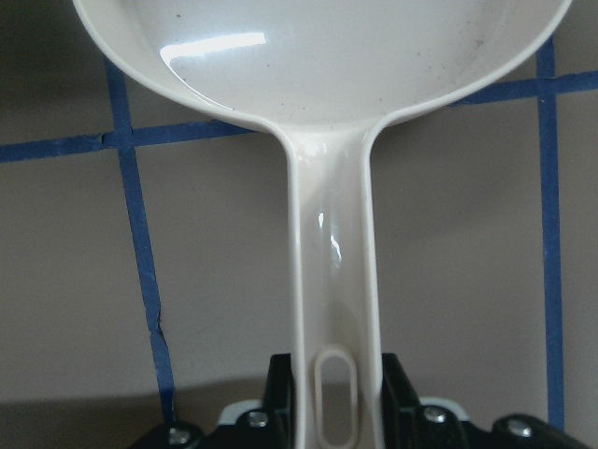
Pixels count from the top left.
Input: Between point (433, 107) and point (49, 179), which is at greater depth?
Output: point (49, 179)
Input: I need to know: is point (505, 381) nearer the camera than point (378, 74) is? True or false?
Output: false
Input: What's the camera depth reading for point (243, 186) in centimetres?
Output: 24.9
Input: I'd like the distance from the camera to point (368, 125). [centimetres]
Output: 16.1
